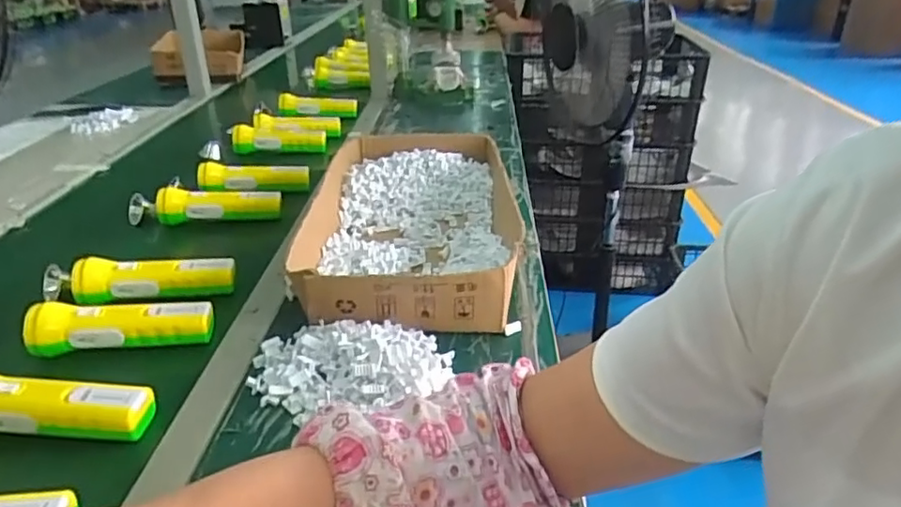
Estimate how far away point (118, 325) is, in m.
0.59
